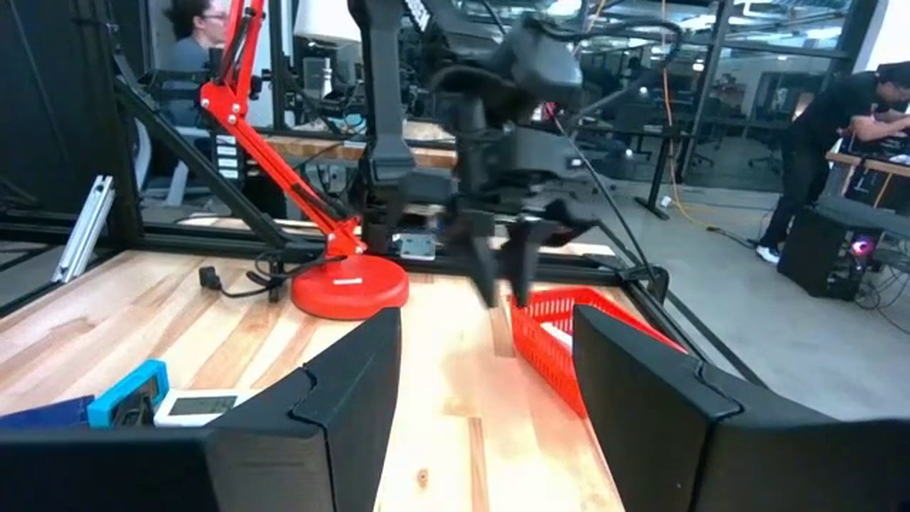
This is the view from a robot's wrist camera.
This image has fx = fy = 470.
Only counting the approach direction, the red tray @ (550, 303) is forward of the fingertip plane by 37.0cm.
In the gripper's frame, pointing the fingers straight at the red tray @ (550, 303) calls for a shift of 9.9cm to the right and 18.0cm down.
